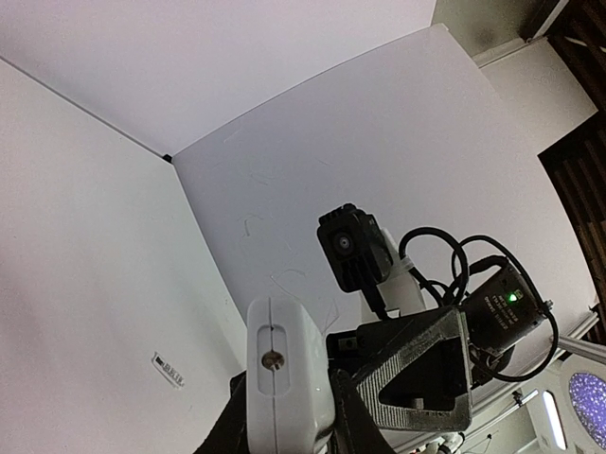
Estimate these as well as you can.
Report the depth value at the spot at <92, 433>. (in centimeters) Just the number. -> 22.1
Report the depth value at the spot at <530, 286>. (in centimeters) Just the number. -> 18.6
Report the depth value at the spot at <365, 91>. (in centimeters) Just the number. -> 85.6
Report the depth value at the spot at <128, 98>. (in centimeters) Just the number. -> 60.4
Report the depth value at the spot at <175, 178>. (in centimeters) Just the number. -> 84.1
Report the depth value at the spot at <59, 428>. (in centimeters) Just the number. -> 19.1
